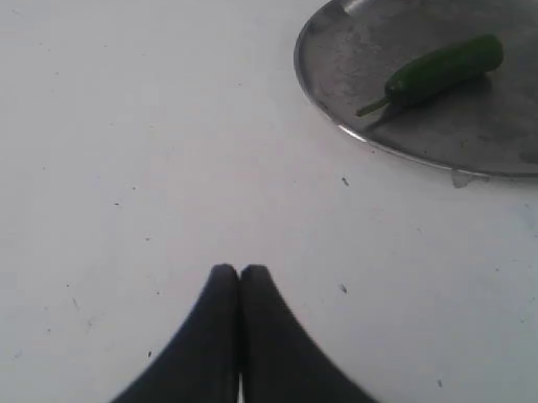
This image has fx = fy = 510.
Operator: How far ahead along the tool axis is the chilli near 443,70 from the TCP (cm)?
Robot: 24.5 cm
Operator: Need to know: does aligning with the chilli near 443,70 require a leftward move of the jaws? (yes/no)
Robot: no
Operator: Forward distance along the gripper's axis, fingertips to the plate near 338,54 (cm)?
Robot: 30.9 cm
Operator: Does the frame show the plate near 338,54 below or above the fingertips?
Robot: above
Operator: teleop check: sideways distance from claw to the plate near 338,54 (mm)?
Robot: right 82 mm
